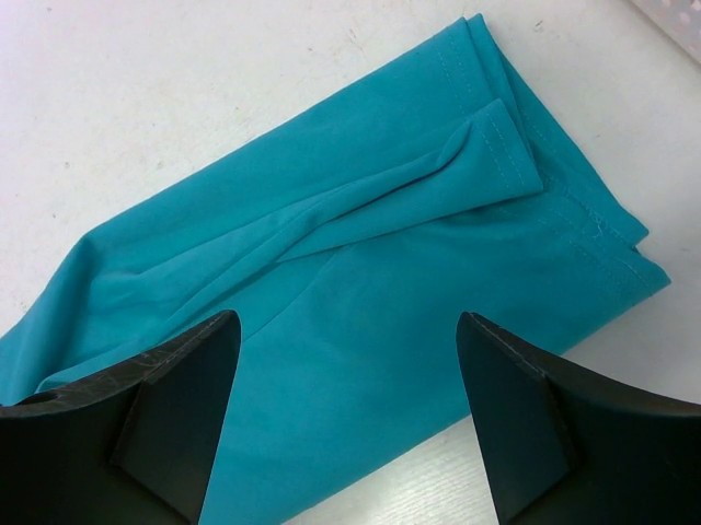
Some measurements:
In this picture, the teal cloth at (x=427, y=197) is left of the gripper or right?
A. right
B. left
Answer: A
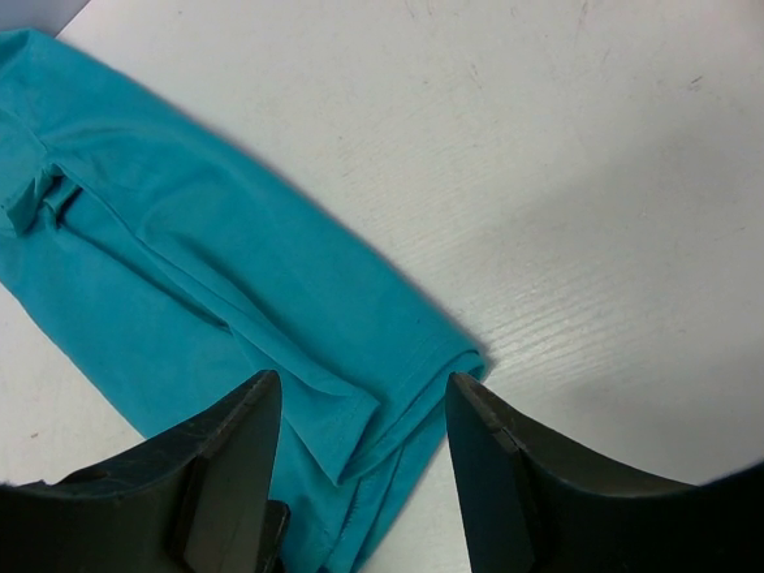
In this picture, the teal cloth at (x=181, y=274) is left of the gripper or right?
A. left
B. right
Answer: A
